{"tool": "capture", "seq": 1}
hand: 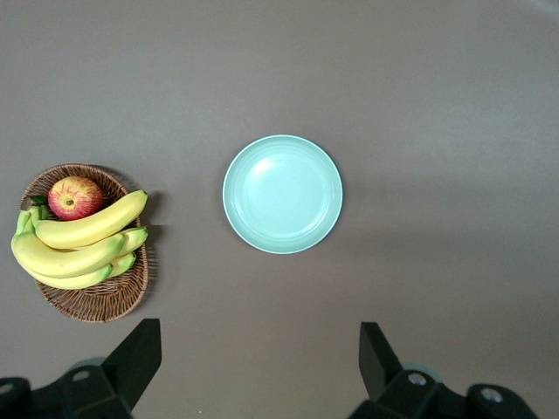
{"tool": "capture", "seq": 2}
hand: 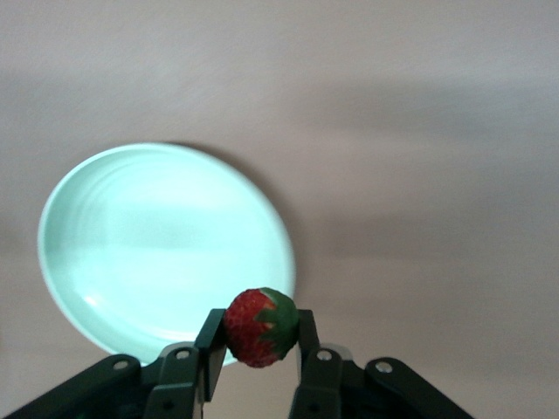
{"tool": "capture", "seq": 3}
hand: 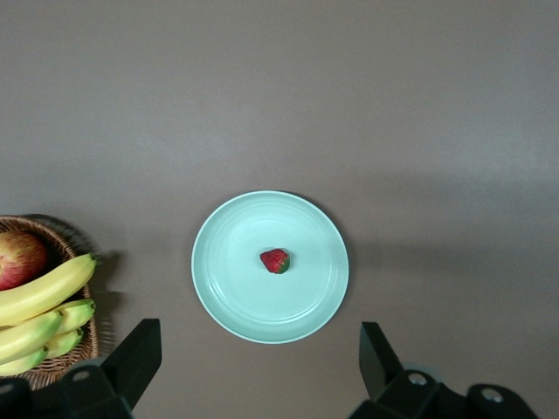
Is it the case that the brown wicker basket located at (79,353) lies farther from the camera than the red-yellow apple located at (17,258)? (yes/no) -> Yes
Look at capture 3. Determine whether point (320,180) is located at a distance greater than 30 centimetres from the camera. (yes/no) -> Yes
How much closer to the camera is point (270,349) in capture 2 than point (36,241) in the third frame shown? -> 30.9 centimetres
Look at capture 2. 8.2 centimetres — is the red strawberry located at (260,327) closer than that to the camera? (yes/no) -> No
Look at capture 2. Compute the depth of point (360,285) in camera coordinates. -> 28.6 centimetres
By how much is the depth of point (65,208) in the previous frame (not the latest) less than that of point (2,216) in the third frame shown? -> 18.2 centimetres
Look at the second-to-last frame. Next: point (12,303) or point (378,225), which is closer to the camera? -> Point (378,225)
